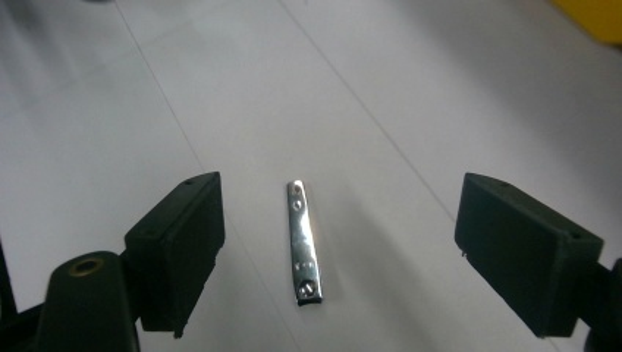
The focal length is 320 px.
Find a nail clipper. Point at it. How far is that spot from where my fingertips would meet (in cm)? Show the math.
Where the fingertips would meet: pixel (335, 194), depth ≈ 11.2 cm
Nail clipper: pixel (304, 239), depth ≈ 14.9 cm
Forward = object depth − fingertip depth = 14.9 − 11.2 = 3.7 cm
Right of the fingertips ≈ -1.2 cm
Down from the fingertips ≈ 2.3 cm
Straight-line distance = √(forward² + right² + down²) = √(3.7² + (-1.2)² + 2.3²) = 4.5 cm
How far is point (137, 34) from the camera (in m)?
0.20
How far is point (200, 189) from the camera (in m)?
0.09
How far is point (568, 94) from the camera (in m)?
0.17
